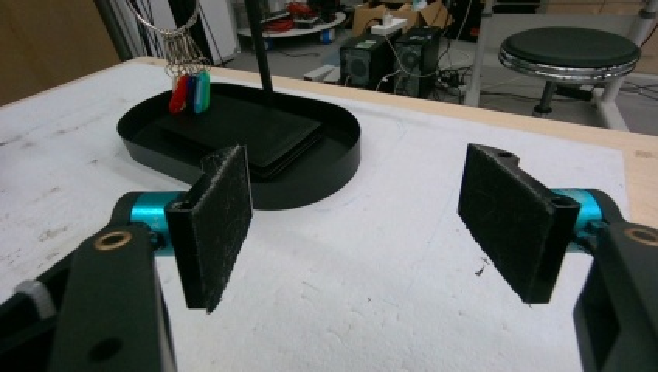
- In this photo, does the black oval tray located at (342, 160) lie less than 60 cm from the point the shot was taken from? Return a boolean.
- true
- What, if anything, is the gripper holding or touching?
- The gripper is not holding or touching anything.
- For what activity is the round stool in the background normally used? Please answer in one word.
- Sitting
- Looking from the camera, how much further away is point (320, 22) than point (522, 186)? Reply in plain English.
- Roughly 273.9 cm farther from the camera.
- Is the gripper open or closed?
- The gripper is open.
